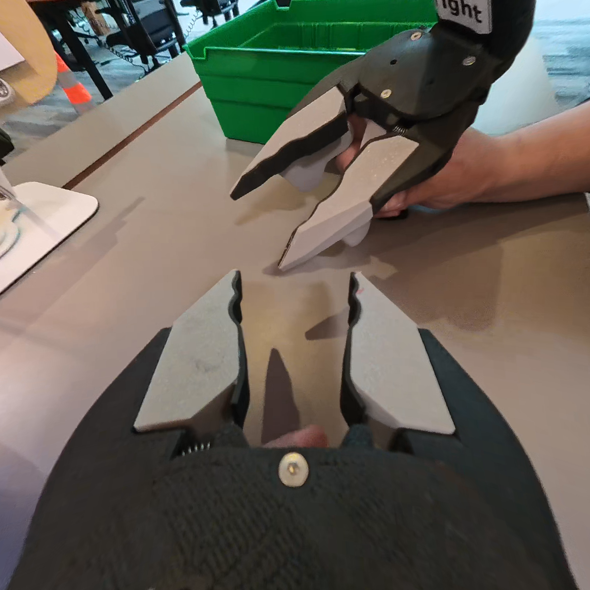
Let me check the distance from the spot at pixel (299,219) to the spot at pixel (186,442). (in centimeters) Answer: Just about 23.6 centimeters.
Let me check the distance from the spot at pixel (353,171) to the spot at pixel (471,272). (in centimeters) Answer: Just about 13.9 centimeters.
Let me check the distance from the spot at pixel (554,379) to the spot at pixel (326,17). (in centimeters) Answer: Just about 51.0 centimeters.
Depth reading at the spot at pixel (353,171)? (in centimeters) Answer: Maybe 14.6 centimeters.
What's the distance from my viewpoint to the spot at pixel (554,379)? (in centimeters) Answer: About 15.9 centimeters from the camera.
What's the z-distance of the spot at pixel (326,17) from the camera? (in centimeters) Answer: The depth is 36.0 centimeters.
